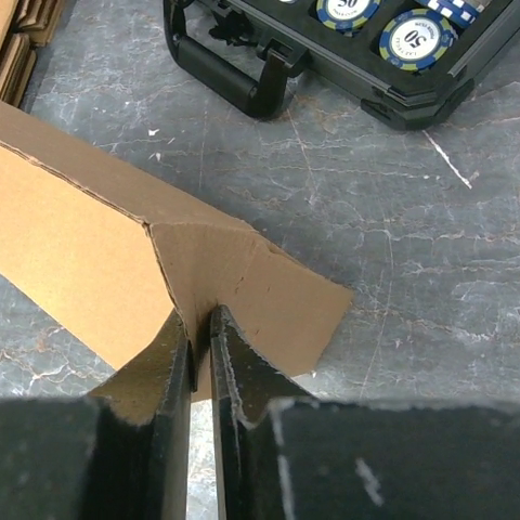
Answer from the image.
### If this photo were mirrored left to right, would the part of the black case at (410, 100) end up on the left half?
yes

### To bring the black case at (410, 100) to the middle of the view, should the image content be dragged left or right?
left

